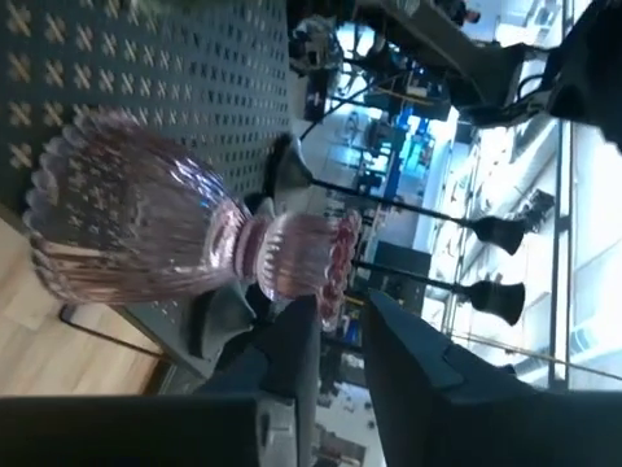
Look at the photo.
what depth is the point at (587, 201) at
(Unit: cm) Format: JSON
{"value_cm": 337.7}
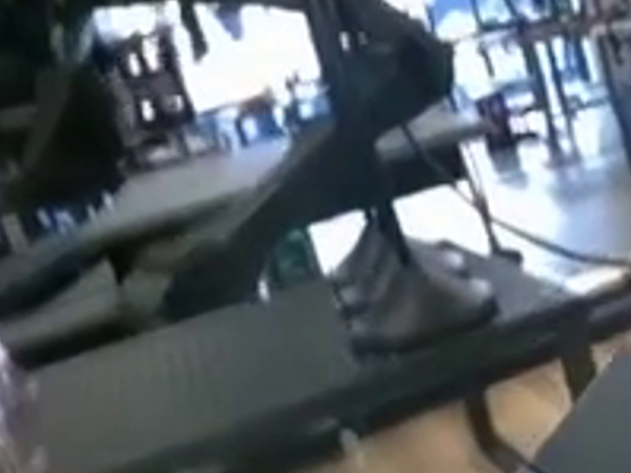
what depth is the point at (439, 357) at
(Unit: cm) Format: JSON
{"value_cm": 44.0}
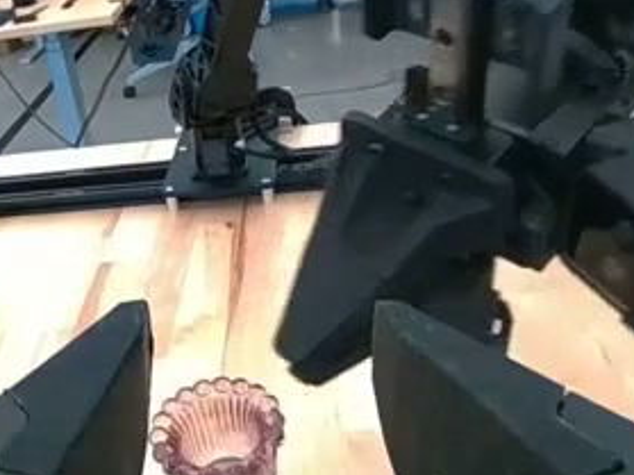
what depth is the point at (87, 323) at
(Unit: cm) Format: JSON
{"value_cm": 63.9}
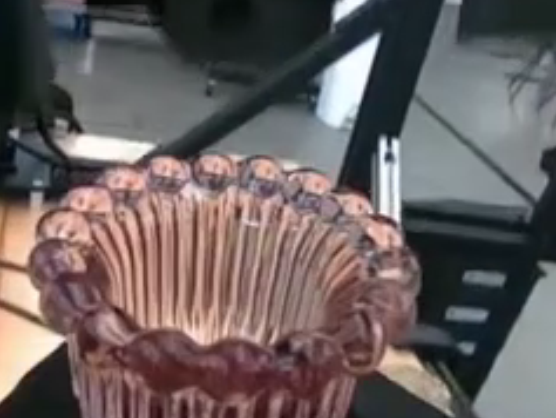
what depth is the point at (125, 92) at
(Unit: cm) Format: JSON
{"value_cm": 359.0}
